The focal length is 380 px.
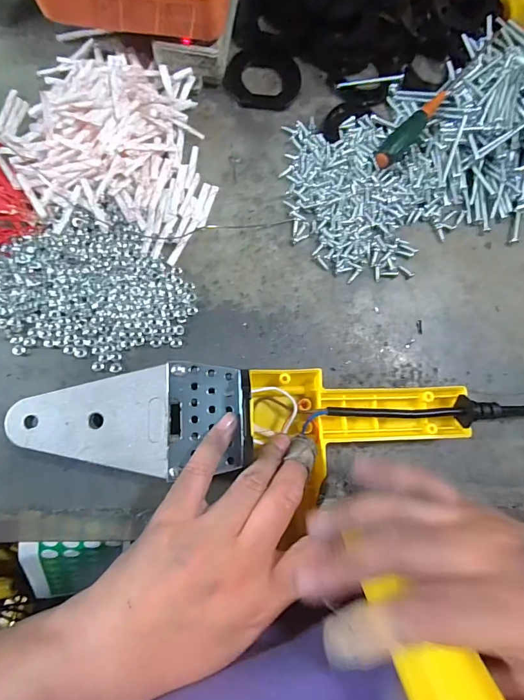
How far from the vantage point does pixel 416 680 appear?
146 millimetres

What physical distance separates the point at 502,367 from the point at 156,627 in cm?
28.0

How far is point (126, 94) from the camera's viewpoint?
26.7cm

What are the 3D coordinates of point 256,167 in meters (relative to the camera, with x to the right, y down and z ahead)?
(-0.005, -0.142, 0.297)

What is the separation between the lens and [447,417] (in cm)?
25.9

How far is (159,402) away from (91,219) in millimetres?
141

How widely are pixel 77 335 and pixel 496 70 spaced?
1.226 ft

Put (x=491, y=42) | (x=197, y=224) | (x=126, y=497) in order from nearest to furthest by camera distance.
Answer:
(x=126, y=497) < (x=197, y=224) < (x=491, y=42)

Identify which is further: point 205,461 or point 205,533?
point 205,461

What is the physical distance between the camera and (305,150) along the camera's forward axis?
297 millimetres

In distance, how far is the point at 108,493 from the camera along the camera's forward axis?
0.811 feet

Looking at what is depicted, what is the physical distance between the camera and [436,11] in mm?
301

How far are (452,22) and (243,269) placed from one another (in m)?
0.266

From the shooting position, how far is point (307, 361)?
0.275 meters

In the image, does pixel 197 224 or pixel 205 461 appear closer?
pixel 205 461

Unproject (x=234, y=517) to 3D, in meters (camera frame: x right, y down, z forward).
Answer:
(-0.014, 0.085, 0.194)

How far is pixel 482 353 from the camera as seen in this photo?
288 mm

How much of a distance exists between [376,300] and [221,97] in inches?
7.94

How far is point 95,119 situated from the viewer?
26.1cm

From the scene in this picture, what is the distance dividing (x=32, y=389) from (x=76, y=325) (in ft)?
0.165

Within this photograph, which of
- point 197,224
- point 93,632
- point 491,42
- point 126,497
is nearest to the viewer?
point 93,632

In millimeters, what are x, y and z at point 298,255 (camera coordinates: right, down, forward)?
(28, -71, 288)
